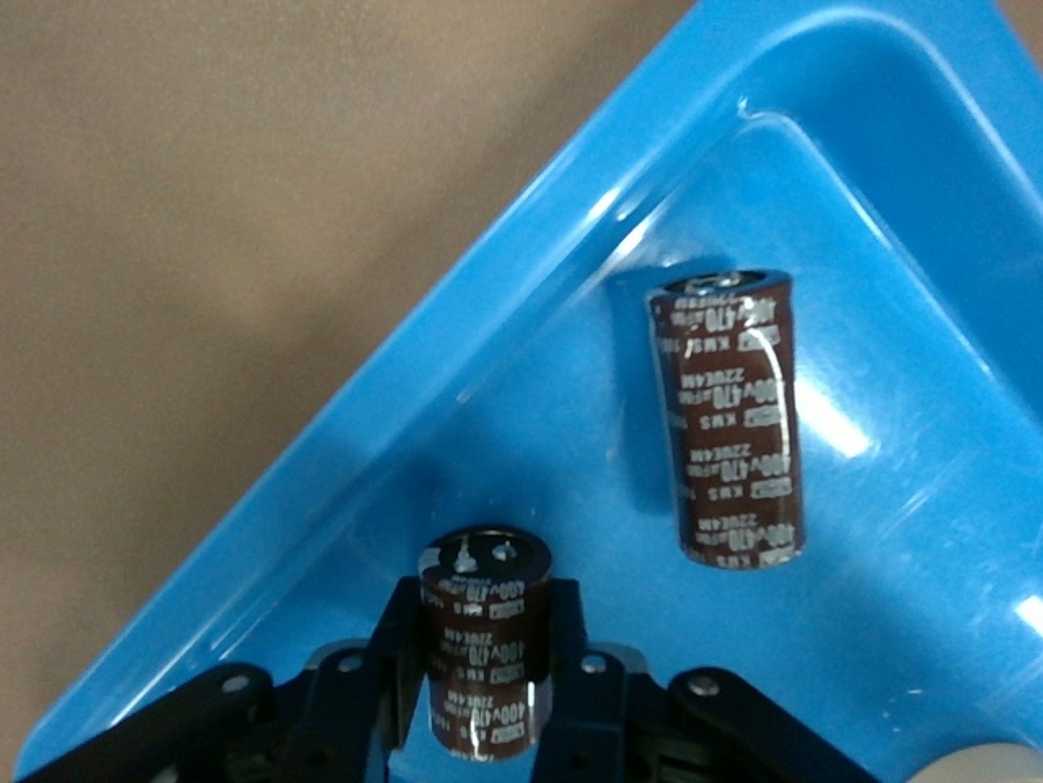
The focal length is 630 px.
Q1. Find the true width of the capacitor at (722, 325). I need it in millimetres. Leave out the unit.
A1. 25

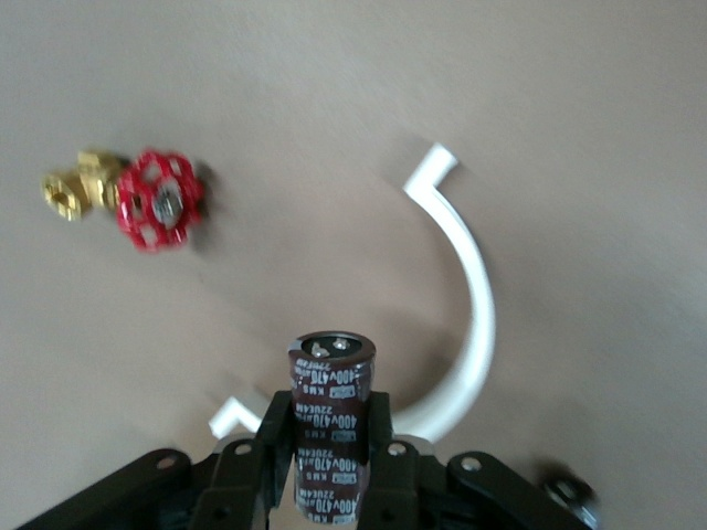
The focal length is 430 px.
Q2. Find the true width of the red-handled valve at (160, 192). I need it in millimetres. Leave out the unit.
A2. 40

